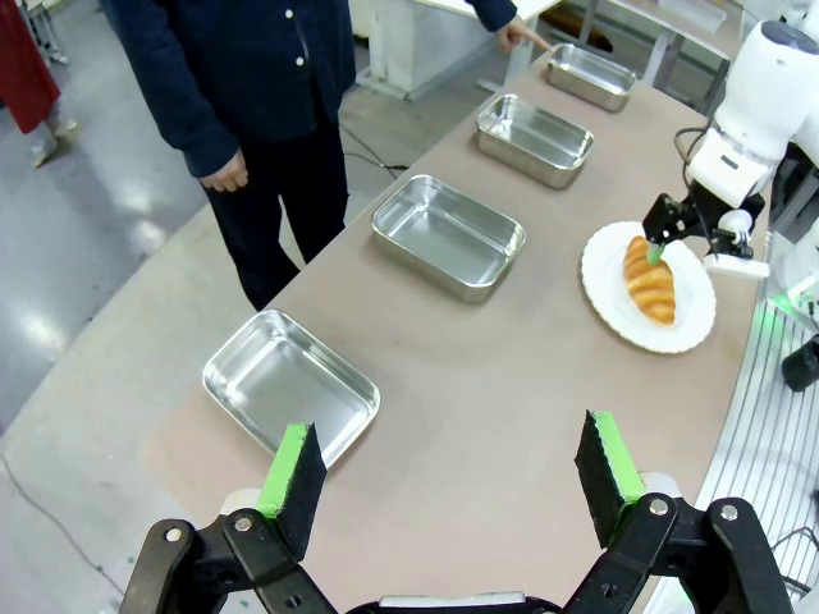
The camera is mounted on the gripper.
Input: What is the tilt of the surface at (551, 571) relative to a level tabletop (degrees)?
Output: 0
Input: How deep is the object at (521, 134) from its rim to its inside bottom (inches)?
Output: 2
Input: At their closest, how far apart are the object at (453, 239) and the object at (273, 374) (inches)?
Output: 6
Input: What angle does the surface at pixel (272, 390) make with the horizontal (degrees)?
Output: 7
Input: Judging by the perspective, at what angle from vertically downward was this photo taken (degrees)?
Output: 30
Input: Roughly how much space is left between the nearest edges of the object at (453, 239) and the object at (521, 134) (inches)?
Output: 5
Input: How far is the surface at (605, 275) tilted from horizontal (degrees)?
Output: 4
